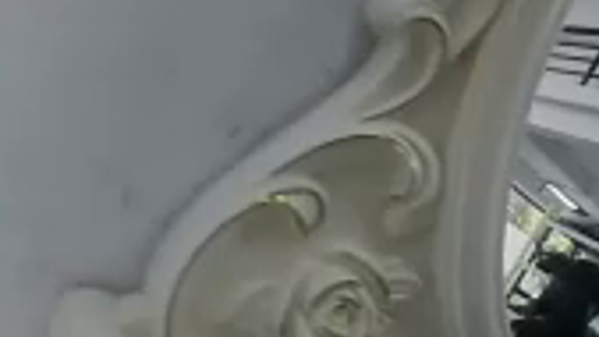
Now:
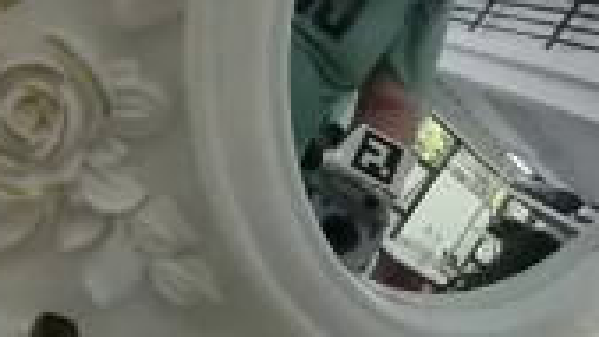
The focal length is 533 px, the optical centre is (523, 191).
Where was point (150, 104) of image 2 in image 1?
[413, 288]
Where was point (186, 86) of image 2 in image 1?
[437, 272]
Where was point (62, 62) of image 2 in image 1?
[356, 271]
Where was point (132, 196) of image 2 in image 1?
out of view
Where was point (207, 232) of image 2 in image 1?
out of view
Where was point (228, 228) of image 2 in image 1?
out of view
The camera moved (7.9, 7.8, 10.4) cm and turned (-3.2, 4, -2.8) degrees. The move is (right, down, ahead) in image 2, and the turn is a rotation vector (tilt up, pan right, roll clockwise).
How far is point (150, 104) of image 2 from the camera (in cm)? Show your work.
Match in image 1: (413, 288)
Lens distortion: too large to triangulate
Depth by eye ≈ 22.1 cm
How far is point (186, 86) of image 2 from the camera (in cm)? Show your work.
Match in image 1: (437, 272)
Lens distortion: too large to triangulate
Depth by eye ≈ 22.5 cm
